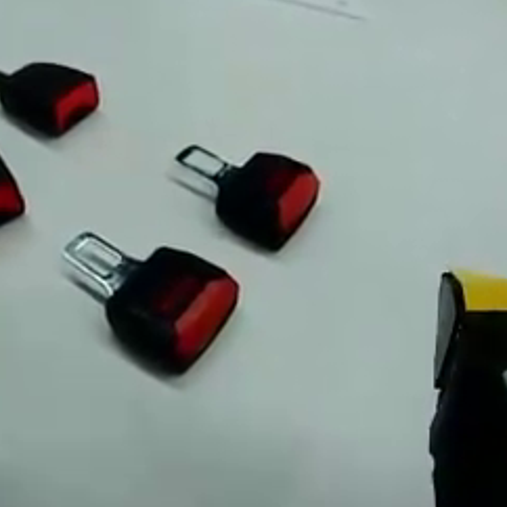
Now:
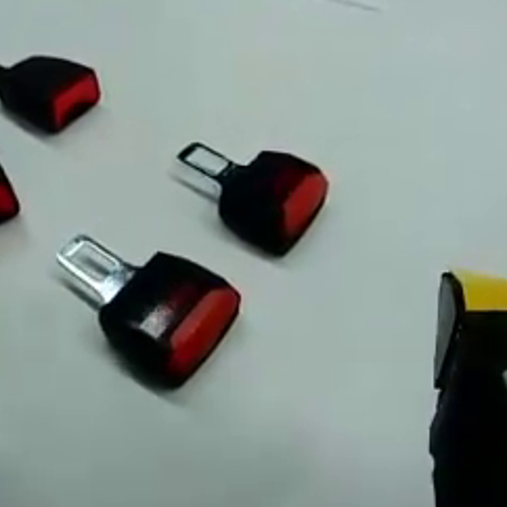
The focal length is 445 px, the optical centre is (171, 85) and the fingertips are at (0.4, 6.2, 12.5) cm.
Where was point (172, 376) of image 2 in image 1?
[177, 362]
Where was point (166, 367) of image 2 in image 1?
[171, 353]
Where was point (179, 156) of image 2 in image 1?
[177, 157]
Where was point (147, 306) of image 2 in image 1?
[151, 298]
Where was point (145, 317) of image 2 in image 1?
[148, 307]
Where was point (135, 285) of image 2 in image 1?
[138, 279]
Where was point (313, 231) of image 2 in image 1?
[306, 227]
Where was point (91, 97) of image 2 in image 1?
[90, 102]
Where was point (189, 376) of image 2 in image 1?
[192, 362]
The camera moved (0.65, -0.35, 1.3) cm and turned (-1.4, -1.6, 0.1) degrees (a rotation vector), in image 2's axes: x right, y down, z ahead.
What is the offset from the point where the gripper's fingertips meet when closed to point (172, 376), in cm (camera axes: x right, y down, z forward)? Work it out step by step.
Match in image 1: (177, 362)
Lens distortion: too large to triangulate
Depth ≈ 14.8 cm
Right of the camera ≈ 0.0 cm
Down from the camera ≈ 11.5 cm
Offset = (right, down, depth) − fingertips = (0.0, 11.5, 14.8) − (0.4, 6.2, 12.5) = (-0.4, 5.3, 2.3) cm
Between the fingers? no
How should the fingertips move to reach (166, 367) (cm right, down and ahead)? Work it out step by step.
Match in image 1: (171, 353)
Lens distortion: too large to triangulate
Depth ≈ 14.7 cm
Right of the camera ≈ -0.2 cm
Down from the camera ≈ 10.9 cm
Offset = (right, down, depth) − fingertips = (-0.2, 10.9, 14.7) − (0.4, 6.2, 12.5) = (-0.6, 4.7, 2.2) cm
Between the fingers? no
